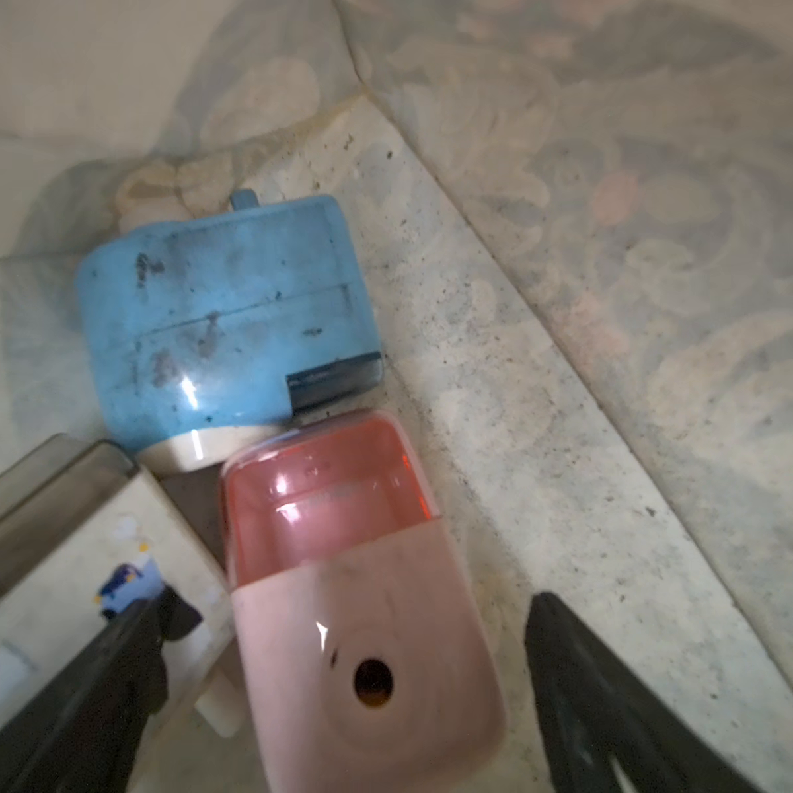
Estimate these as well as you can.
tool tip to the pink sharpener @ (370, 670): 10 mm
gripper move toward the scuffed blue sharpener @ (228, 326): 30 mm left, 46 mm up, 51 mm forward
